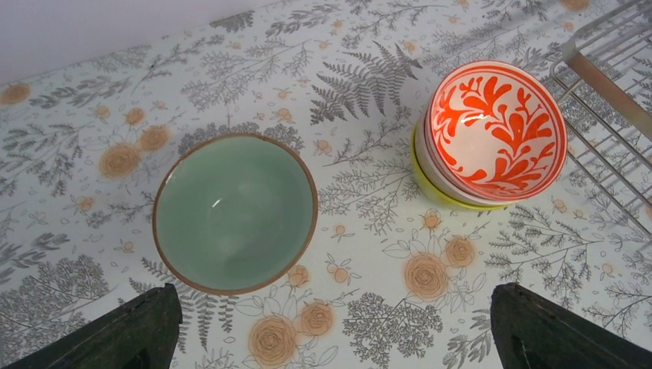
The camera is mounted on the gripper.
Can you estimate how wide the mint green bowl located at (234, 221) actually is? Tell me briefly.
=> Around 4.7 inches, I'd say.
Let me know the depth of the red-orange patterned bowl located at (497, 119). Tell me briefly.
=> 11.8 inches, roughly.
